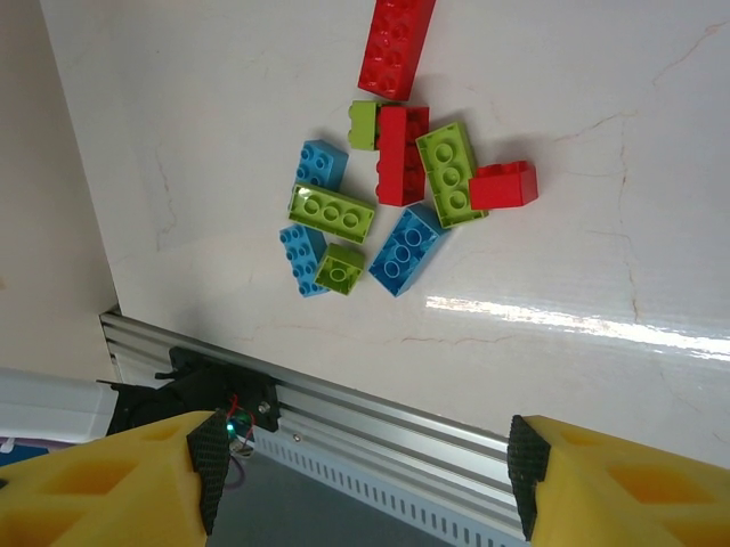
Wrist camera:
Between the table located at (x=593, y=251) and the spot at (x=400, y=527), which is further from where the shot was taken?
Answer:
I'd go with the spot at (x=400, y=527).
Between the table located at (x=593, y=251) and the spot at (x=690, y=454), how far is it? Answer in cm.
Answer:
Estimated: 13.7 centimetres.
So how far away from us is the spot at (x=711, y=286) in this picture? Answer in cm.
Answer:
About 23.8 centimetres.
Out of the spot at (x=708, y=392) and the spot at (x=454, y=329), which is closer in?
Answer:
the spot at (x=708, y=392)
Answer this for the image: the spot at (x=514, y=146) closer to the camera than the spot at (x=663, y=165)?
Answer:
No.
